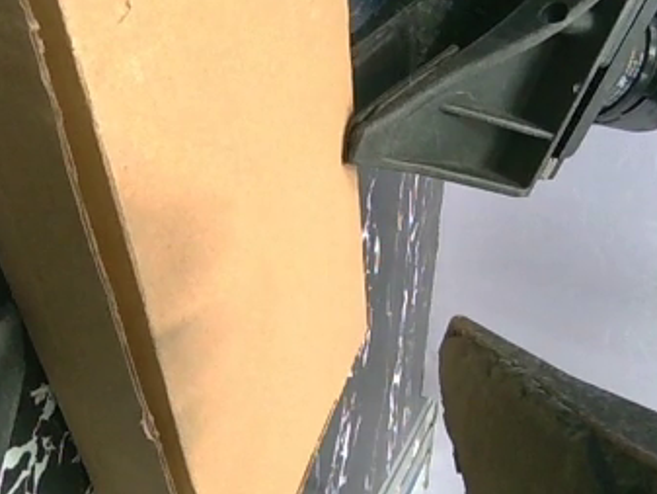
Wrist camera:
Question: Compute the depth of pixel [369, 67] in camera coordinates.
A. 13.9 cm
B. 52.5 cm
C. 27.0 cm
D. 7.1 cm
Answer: C.

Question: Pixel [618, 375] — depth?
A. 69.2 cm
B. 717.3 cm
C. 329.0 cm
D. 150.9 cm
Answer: A.

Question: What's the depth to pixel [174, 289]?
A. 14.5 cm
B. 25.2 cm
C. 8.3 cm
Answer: A.

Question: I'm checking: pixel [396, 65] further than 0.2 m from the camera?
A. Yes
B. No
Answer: A.

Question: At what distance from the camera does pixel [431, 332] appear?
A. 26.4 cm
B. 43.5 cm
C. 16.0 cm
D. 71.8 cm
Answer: D.

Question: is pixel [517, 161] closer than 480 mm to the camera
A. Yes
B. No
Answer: A.

